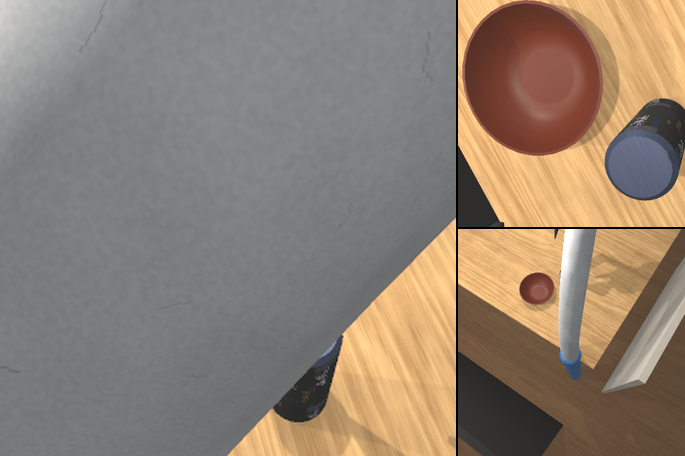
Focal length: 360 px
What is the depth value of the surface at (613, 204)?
41.4 cm
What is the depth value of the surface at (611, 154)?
25.7 cm
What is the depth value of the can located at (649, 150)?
24.7 cm
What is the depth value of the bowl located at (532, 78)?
41.3 cm
